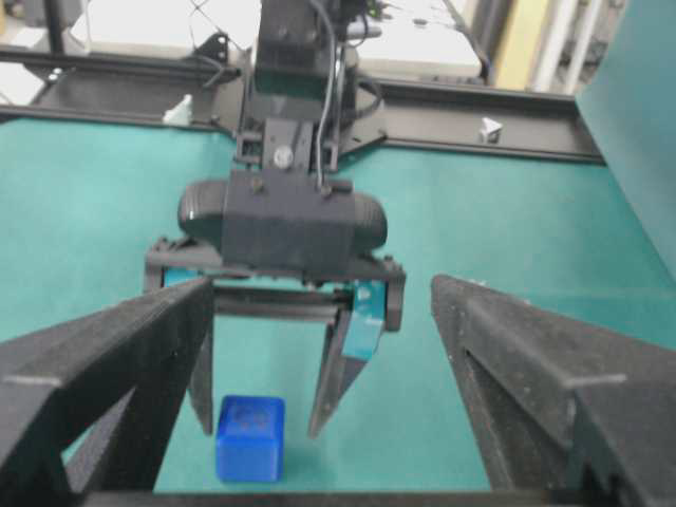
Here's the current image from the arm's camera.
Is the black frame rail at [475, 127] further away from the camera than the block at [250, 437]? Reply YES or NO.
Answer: YES.
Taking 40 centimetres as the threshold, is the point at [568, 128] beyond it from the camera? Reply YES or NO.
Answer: YES.
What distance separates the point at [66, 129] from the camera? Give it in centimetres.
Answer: 70.9 centimetres.
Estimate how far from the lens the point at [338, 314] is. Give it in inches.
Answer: 13.3 inches.
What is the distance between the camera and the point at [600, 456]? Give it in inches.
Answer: 3.4 inches.
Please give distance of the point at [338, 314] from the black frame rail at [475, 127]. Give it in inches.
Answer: 21.3 inches.
